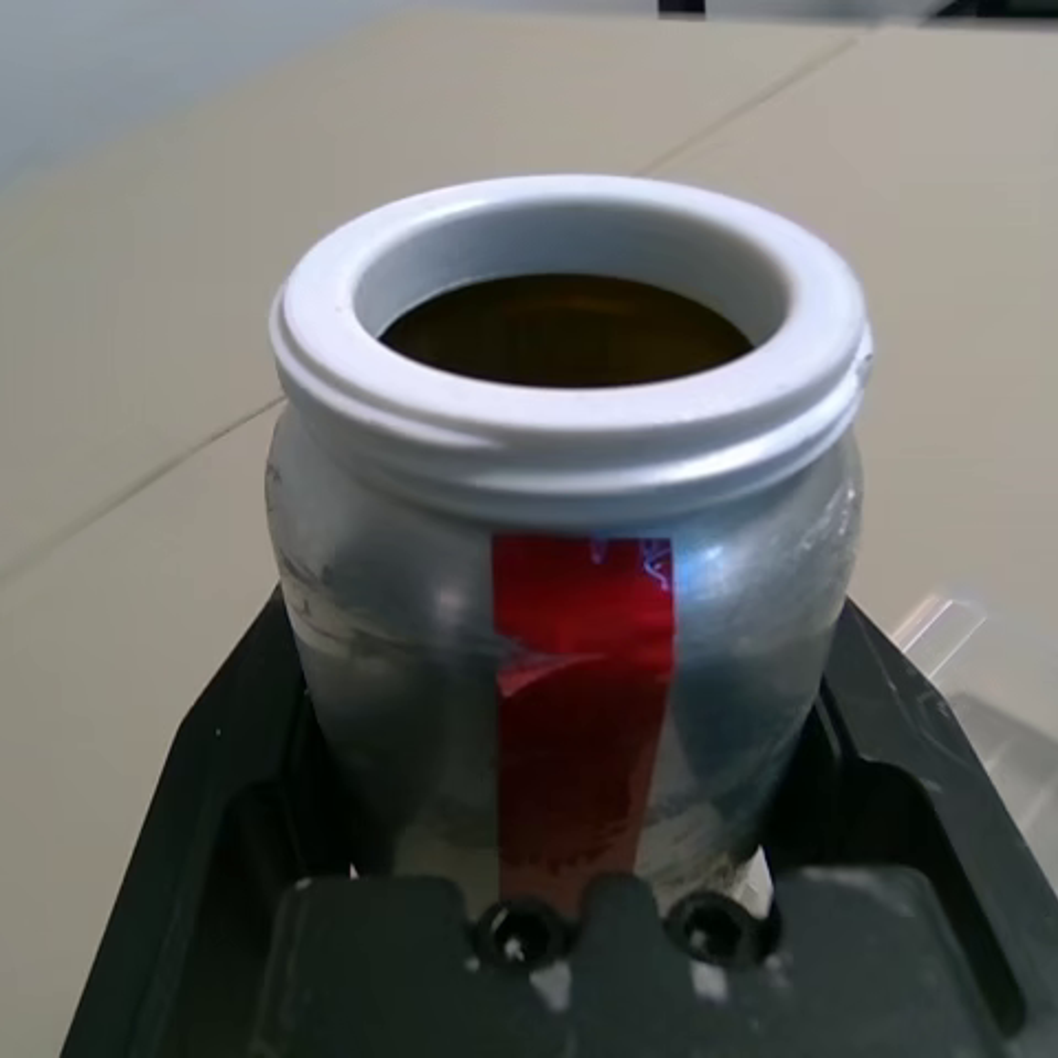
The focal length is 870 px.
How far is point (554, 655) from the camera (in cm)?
6.3
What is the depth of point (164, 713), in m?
0.282
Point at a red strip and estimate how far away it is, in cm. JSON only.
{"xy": [580, 605], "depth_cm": 6.3}
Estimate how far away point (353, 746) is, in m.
0.079
